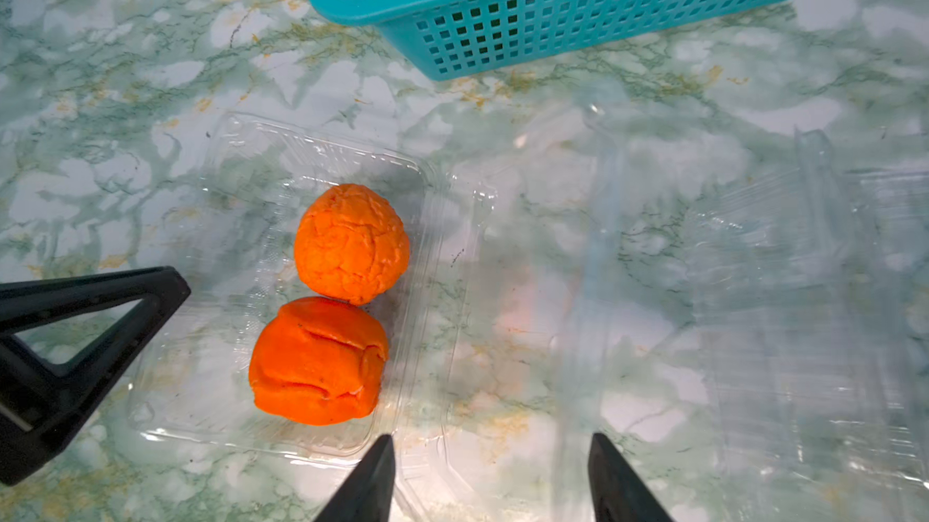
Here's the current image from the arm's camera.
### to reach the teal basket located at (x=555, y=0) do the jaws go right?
yes

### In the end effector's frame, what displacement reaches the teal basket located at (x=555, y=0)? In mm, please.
41 millimetres to the right / 120 millimetres up / 185 millimetres forward

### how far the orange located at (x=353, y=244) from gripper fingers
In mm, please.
about 145 millimetres

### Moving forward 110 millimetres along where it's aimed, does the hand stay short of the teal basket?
yes

